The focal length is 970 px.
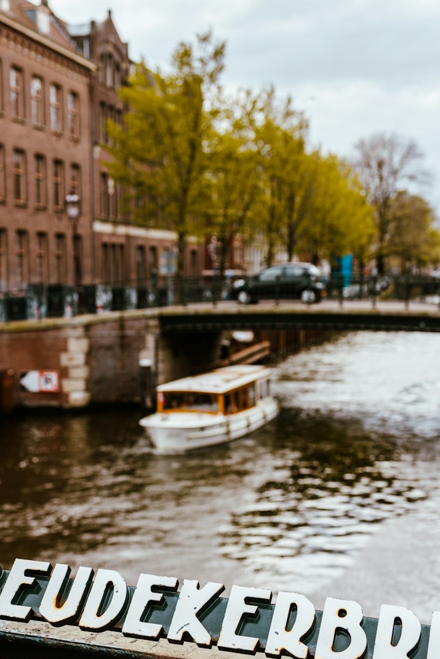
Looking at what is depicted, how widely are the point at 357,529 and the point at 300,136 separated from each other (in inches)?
1461

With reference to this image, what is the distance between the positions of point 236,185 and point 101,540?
99.2 ft

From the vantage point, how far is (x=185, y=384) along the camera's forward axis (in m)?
29.2

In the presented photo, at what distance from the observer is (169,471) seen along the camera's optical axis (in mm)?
23995

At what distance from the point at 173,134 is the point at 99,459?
810 inches

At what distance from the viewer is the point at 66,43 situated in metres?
52.0

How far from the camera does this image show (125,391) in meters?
35.1

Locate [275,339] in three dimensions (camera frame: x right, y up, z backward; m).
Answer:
(3.26, -0.57, -56.87)

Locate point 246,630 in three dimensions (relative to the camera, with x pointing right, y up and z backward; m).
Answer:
(0.07, -0.85, -2.68)

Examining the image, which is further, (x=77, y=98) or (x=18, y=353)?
(x=77, y=98)

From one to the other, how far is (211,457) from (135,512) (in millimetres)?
6640

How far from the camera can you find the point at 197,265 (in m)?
78.5

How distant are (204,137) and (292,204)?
12948 millimetres

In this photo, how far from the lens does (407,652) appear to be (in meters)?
2.50

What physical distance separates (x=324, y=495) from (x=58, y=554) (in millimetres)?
7106

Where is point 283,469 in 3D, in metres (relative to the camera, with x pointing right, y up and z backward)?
(1.62, -3.58, -24.59)

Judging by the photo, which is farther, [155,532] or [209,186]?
[209,186]

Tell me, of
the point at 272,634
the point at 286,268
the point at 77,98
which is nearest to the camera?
the point at 272,634

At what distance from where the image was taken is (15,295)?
126ft

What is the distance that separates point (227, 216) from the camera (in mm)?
46922

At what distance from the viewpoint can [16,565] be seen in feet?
9.78

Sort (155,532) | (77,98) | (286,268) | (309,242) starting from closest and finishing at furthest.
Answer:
1. (155,532)
2. (286,268)
3. (77,98)
4. (309,242)

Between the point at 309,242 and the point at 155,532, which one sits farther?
the point at 309,242
